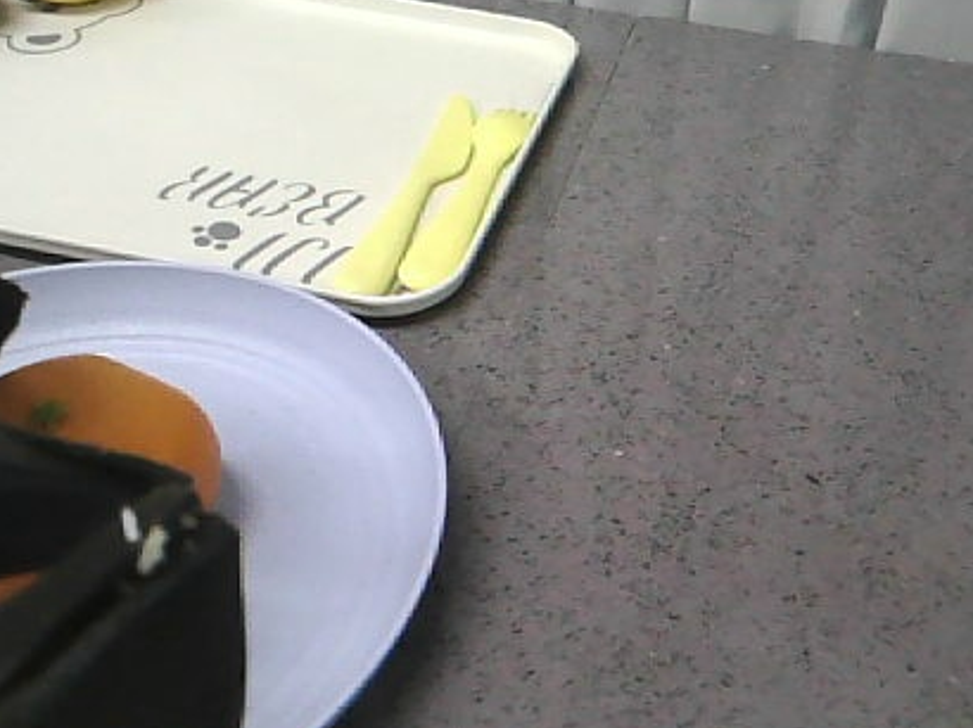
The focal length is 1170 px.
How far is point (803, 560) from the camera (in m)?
0.374
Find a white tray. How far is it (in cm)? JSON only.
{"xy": [207, 117], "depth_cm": 56.2}
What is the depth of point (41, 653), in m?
0.084
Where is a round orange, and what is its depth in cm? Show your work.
Pixel: (86, 399)
Endpoints: (13, 372), (219, 457)
Span in the image = √((219 − 13)² + (457 − 372)²) = 223 px
Real span ≈ 6.1 cm
Depth = focal length × real span ÷ span in the image = 1170 × 6.1 ÷ 223 = 32.0 cm
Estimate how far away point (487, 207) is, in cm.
50.9
